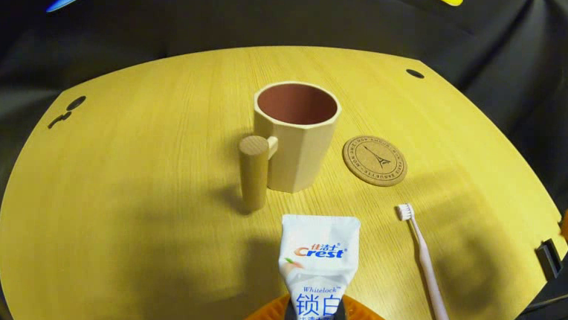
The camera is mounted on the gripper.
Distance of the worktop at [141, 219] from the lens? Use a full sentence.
The worktop at [141, 219] appears at a camera distance of 0.216 metres.
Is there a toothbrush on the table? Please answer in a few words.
Yes, there is a toothbrush.
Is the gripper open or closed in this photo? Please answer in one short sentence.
The gripper appears to be closed around a white Crest tube.
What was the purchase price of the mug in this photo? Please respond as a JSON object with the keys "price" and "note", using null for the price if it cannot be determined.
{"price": null, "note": "The purchase price of the mug cannot be determined from the photo."}
